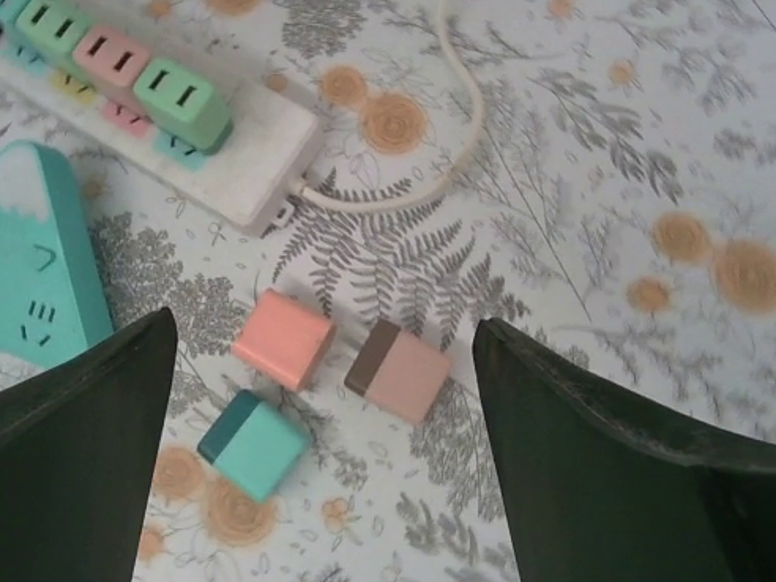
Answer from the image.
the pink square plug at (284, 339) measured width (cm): 4.4
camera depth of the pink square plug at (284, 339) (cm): 32.6
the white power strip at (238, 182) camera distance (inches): 13.7
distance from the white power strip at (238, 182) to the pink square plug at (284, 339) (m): 0.092
